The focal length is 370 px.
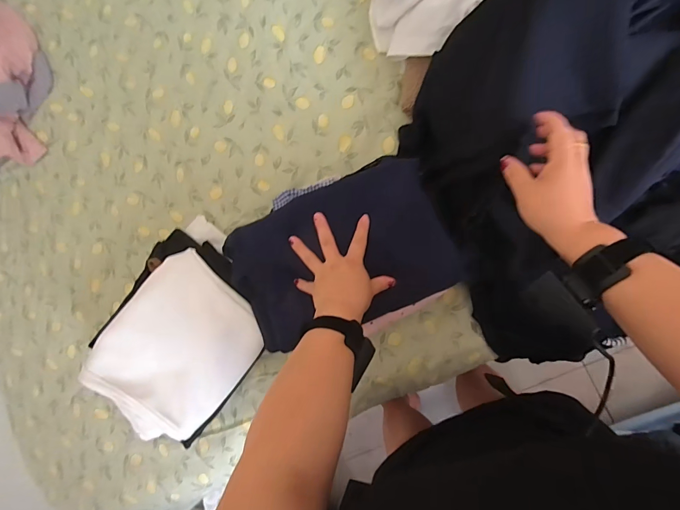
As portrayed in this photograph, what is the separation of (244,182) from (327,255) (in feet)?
0.804

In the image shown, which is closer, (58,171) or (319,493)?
(319,493)

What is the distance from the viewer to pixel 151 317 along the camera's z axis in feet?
1.827

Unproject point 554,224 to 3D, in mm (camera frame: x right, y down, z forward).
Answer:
(212, -30, 365)

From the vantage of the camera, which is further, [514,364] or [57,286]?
[514,364]

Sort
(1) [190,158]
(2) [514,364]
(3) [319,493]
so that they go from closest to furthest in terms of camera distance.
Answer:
(3) [319,493] → (1) [190,158] → (2) [514,364]

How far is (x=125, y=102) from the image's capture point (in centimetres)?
69.0

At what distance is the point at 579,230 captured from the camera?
0.350 m

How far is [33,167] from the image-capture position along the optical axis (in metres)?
0.722

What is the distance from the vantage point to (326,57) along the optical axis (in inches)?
24.82

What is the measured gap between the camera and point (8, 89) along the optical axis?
0.694 m

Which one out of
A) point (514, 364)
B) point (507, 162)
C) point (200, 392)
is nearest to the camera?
point (507, 162)

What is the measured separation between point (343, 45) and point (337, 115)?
117 mm

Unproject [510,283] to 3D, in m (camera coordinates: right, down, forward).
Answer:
(0.244, 0.041, 0.529)

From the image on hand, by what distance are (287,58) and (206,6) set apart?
0.184 meters

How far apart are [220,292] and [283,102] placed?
342 mm

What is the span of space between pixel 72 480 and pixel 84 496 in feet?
0.129

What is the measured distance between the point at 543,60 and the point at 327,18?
376 mm

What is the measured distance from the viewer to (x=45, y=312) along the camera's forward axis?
728mm

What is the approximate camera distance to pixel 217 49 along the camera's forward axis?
666mm

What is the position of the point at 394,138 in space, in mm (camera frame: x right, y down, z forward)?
(91, -195, 616)

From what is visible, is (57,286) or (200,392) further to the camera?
(57,286)

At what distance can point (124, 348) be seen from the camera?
1.864ft
